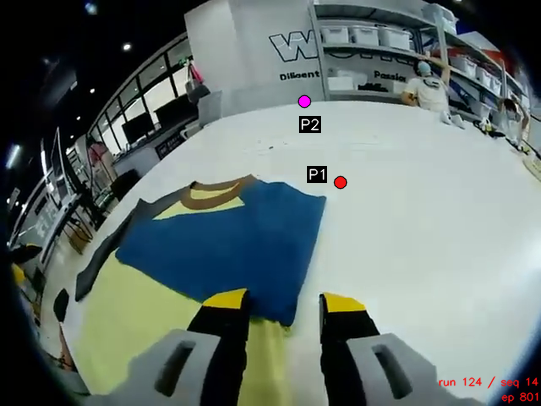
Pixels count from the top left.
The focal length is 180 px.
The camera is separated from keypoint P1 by 231 mm.
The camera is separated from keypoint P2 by 845 mm.
